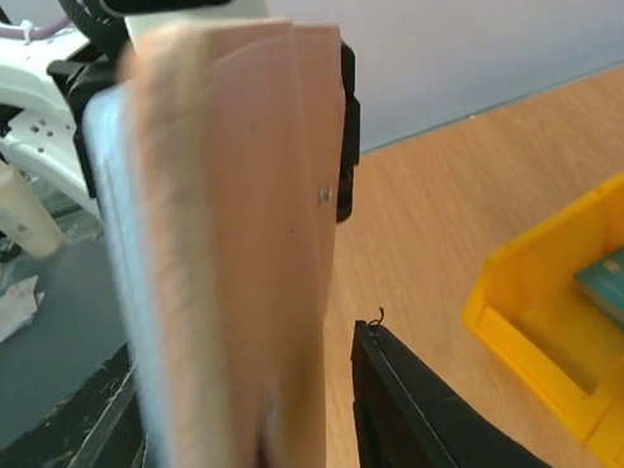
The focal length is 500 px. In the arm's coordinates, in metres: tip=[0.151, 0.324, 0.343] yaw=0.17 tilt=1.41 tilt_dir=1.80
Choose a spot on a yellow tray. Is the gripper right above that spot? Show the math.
Yellow tray: pixel (515, 303)
Going straight down, the gripper lands: below the image
Error right in the image ≈ 0.110 m
Error up in the image ≈ 0.219 m
Image right, in the arm's axes = (cos(yaw), sin(yaw)) = (cos(0.17), sin(0.17)) = (0.986, 0.169)
Image up, in the arm's axes = (-sin(yaw), cos(yaw)) = (-0.169, 0.986)
Move = error right · image right + error up · image up = 0.110 · (0.986, 0.169) + 0.219 · (-0.169, 0.986) = (0.071, 0.235) m
Goal = tip + move = (0.151, 0.324) + (0.071, 0.235) = (0.222, 0.559) m
Distance to move = √(0.071² + 0.235²) = 0.245 m
Lined up (within 0.02 m)? 0.245 ≥ 0.02, so no
